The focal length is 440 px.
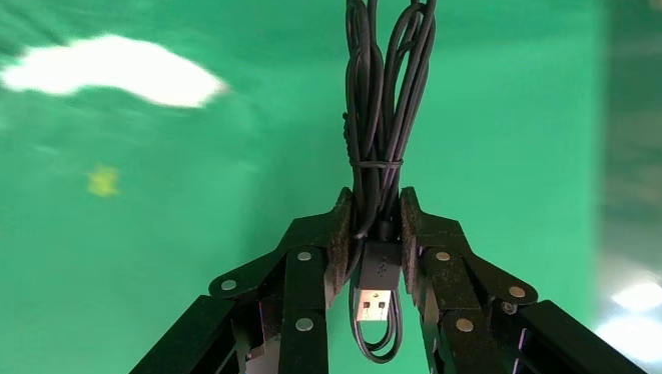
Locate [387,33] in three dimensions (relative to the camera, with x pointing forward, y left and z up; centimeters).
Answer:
(26.8, -3.5, 9.4)

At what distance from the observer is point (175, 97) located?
0.243 meters

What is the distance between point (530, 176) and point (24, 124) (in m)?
0.318

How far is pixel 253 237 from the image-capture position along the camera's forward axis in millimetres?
270

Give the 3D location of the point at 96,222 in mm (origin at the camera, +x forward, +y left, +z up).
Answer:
(245, 130, -20)

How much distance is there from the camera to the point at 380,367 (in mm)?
314

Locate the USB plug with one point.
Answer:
(378, 301)

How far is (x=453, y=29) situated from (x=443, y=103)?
47mm

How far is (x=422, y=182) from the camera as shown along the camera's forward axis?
294 millimetres

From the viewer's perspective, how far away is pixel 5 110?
0.224m

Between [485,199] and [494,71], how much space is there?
8.9cm

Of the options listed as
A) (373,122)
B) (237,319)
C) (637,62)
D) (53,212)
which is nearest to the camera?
(237,319)

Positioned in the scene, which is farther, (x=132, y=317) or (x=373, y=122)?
(x=132, y=317)

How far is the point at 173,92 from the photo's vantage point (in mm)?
242

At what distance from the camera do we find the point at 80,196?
240 millimetres

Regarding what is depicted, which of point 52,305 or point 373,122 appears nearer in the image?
point 373,122

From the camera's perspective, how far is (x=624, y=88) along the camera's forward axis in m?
0.325

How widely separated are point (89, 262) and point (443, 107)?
23.4 cm
